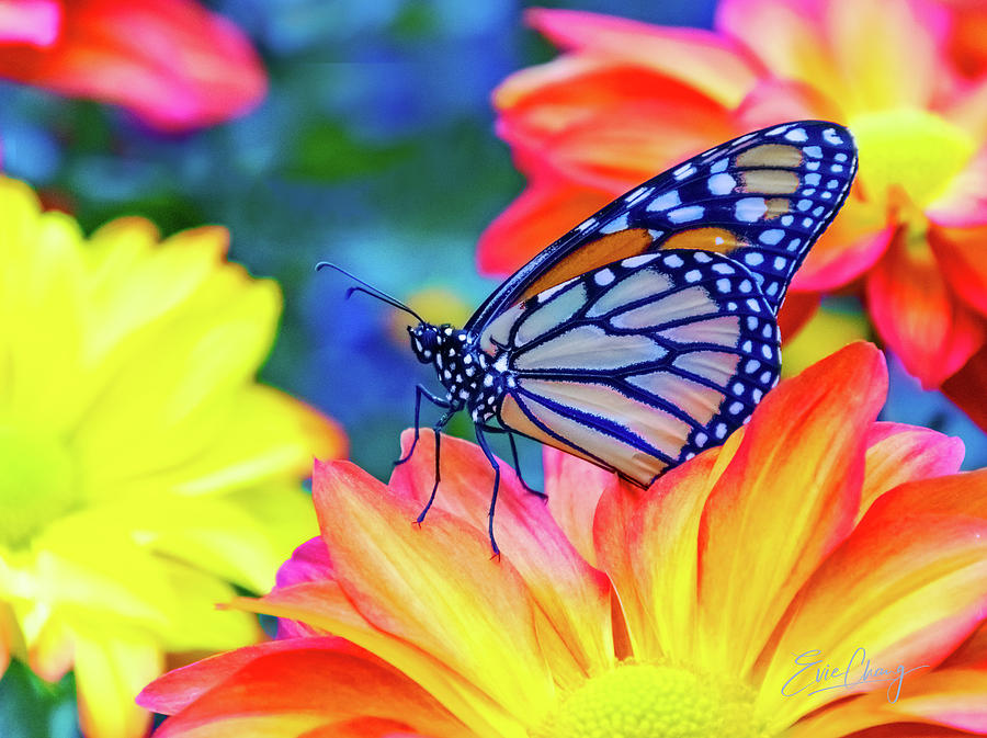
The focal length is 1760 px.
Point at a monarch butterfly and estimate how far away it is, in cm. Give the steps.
Pixel: (643, 309)
Opposite edges: (397, 463), (853, 160)
Size in the image = √((853 - 397)² + (463 - 160)²) = 547 px
Actual size ≈ 6.6 cm
Distance from the camera = focal length × actual size / size in the image = 1760 × 6.6 / 547 = 21.2 cm
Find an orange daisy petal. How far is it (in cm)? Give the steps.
Pixel: (783, 501)
Opposite edges: (707, 662), (859, 343)
Size in the image = √((859 - 707)² + (662 - 343)²) = 353 px
Actual size ≈ 3.7 cm
Distance from the camera = focal length × actual size / size in the image = 1760 × 3.7 / 353 = 18.4 cm
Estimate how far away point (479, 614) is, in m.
0.19
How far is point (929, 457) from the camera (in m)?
0.19
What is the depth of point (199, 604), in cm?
20.8
